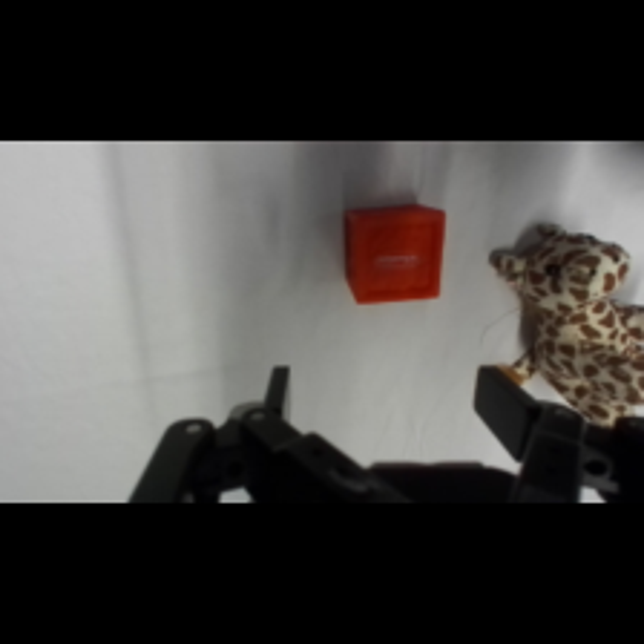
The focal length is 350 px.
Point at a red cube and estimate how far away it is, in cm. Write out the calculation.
Location: (395, 254)
Edge pixels: (346, 254), (441, 254)
Size in the image = 441 - 346 = 95 px
Physical size ~ 5.9 cm
Distance from the camera = focal length * physical size / size in the image = 350 * 5.9 / 95 = 21.7 cm
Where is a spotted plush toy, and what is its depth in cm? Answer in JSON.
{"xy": [576, 317], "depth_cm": 24.2}
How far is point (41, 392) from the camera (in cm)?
30.0
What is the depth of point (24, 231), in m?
0.252
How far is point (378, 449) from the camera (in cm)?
33.5
